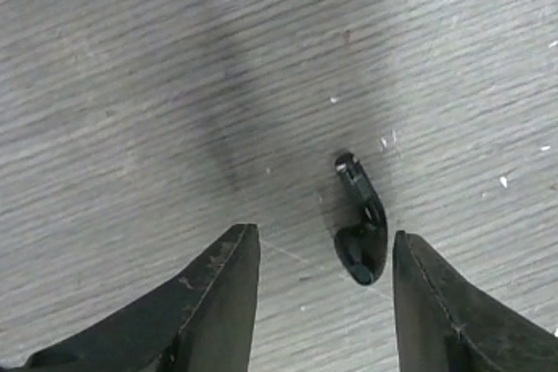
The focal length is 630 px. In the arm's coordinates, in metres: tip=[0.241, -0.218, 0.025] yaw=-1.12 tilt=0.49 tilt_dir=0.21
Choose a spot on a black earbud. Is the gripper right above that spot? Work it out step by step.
Black earbud: pixel (361, 245)
Spot straight below the gripper: (316, 215)
Gap right in the image ≈ 0.010 m
Gap up in the image ≈ -0.007 m
Image right, in the arm's axes = (cos(yaw), sin(yaw)) = (cos(-1.12), sin(-1.12)) = (0.436, -0.900)
Image up, in the arm's axes = (-sin(yaw), cos(yaw)) = (0.900, 0.436)
Move = gap right · image right + gap up · image up = 0.010 · (0.436, -0.900) + (-0.007) · (0.900, 0.436) = (-0.002, -0.012) m
Goal = tip + move = (0.241, -0.218) + (-0.002, -0.012) = (0.239, -0.230) m
Distance to move = √((-0.002)² + (-0.012)²) = 0.012 m
Lined up (within 0.02 m)? 0.012 < 0.02, so yes
